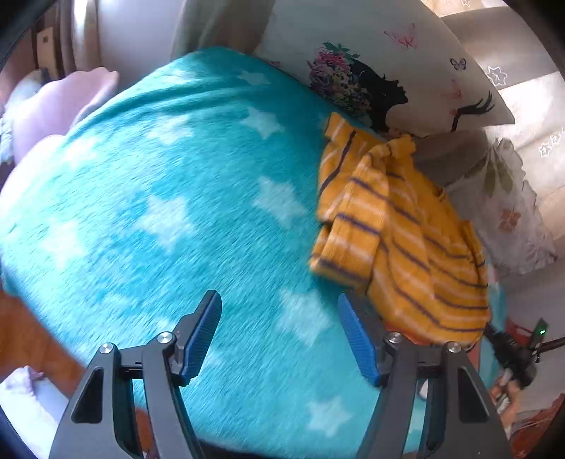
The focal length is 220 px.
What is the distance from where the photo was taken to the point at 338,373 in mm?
180

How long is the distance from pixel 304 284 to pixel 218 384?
0.12 metres

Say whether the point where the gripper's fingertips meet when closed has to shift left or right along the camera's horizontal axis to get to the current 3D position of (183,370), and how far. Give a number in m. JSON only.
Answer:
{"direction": "left", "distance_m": 0.033}

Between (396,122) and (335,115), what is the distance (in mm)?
134

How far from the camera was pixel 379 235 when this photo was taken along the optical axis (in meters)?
0.19

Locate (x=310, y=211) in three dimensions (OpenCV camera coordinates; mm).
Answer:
(33, -27, 229)

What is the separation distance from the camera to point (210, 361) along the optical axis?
148mm

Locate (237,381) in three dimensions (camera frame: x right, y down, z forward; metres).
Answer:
(-0.036, 0.120, 0.149)

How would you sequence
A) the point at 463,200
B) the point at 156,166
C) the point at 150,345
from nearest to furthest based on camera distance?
the point at 150,345
the point at 156,166
the point at 463,200

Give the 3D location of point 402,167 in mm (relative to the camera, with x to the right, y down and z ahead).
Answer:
(168, -94, 253)

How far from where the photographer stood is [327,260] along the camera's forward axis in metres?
0.17

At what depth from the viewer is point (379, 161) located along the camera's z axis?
22.1cm

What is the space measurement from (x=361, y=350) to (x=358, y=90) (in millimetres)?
332

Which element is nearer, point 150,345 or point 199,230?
point 150,345

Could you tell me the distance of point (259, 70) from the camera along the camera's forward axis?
0.29 m

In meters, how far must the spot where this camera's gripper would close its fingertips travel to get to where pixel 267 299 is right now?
0.06

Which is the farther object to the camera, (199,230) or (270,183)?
(270,183)

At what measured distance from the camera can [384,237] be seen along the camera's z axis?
0.624 feet

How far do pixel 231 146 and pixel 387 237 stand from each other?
18.9 centimetres

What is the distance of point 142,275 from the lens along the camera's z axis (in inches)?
5.95

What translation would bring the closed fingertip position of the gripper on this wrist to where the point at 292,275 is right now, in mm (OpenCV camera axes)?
(12, 2, 68)

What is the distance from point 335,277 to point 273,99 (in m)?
0.26

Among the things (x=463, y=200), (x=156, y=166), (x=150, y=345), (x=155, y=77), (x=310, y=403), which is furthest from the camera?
(x=463, y=200)

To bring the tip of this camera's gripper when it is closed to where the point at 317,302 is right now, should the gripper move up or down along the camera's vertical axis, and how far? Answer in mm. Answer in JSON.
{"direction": "down", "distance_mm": 28}

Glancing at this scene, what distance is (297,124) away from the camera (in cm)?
27.1

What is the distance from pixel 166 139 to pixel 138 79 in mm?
149

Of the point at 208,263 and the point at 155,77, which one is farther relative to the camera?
the point at 155,77
